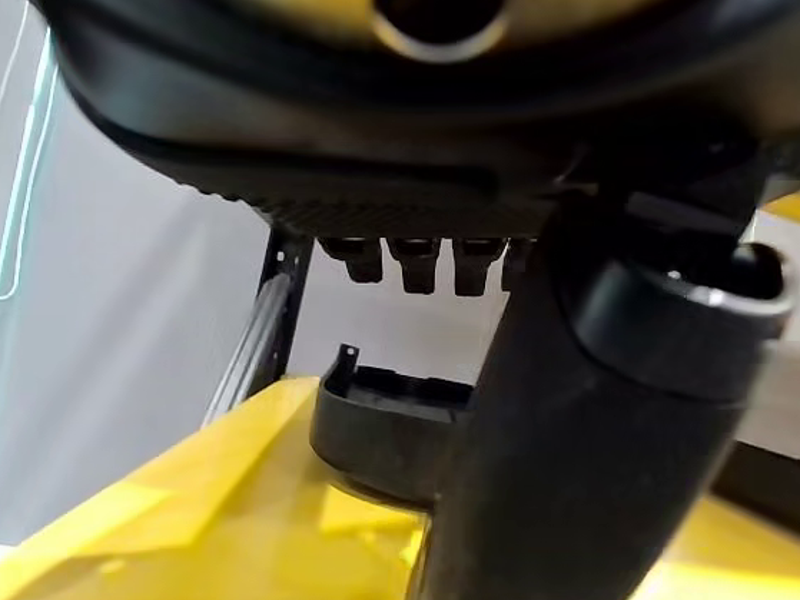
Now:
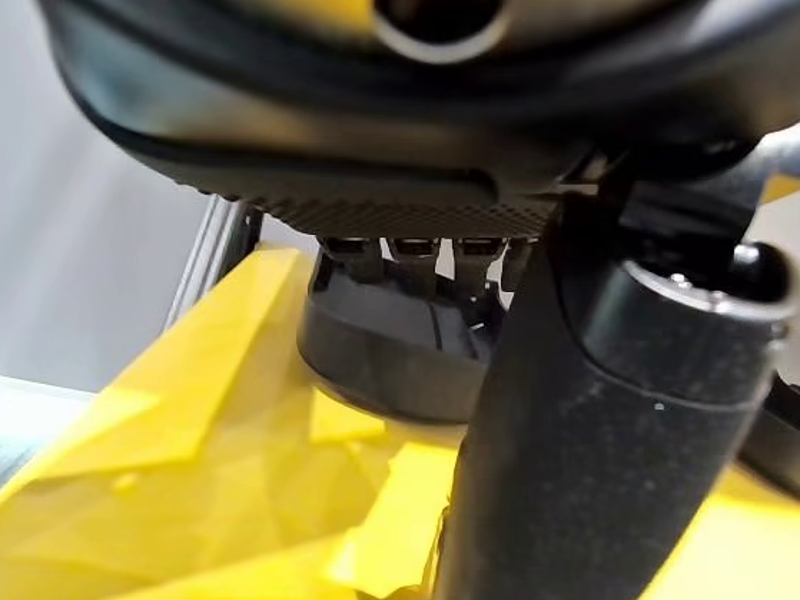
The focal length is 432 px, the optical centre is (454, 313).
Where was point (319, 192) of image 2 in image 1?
on the gripper
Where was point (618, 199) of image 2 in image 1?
on the gripper
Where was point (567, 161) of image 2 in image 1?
on the gripper
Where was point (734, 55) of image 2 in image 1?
on the gripper
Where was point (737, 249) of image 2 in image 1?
on the gripper
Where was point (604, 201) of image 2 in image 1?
on the gripper
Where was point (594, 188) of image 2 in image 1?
on the gripper
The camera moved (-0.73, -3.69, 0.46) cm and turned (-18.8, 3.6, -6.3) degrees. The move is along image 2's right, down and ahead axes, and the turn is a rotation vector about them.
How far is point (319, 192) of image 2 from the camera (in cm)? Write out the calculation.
Match in image 1: it moves with the camera, so can't triangulate
Depth ≈ 6.5 cm
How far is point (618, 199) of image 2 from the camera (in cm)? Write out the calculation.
Match in image 1: it moves with the camera, so can't triangulate
Depth ≈ 6.1 cm
